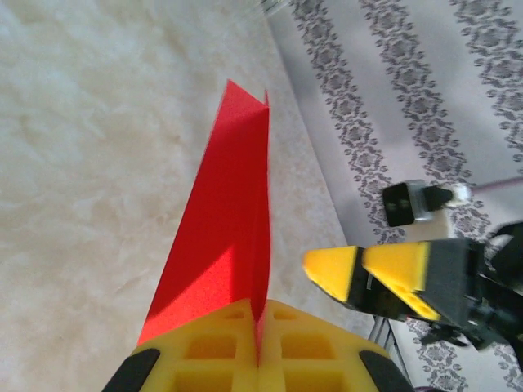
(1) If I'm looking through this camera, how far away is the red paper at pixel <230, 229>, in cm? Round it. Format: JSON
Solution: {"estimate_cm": 10}
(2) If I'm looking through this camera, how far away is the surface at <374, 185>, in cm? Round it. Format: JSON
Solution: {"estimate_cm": 67}
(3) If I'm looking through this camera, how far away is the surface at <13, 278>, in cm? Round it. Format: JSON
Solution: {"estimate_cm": 17}
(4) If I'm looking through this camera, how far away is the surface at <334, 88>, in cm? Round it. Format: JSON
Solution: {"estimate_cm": 69}
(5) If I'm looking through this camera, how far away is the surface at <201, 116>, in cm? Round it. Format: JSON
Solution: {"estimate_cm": 37}
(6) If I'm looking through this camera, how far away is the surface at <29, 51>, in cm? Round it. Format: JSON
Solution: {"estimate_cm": 22}
